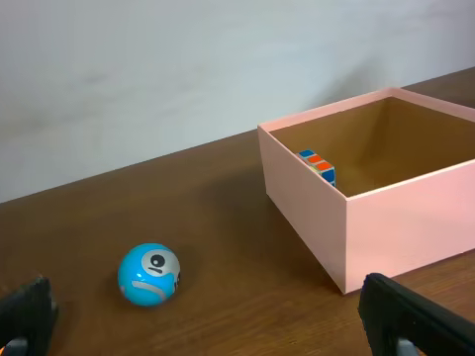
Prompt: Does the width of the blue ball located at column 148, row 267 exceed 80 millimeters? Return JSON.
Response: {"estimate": false}

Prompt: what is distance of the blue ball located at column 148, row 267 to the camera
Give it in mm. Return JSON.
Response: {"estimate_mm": 287}

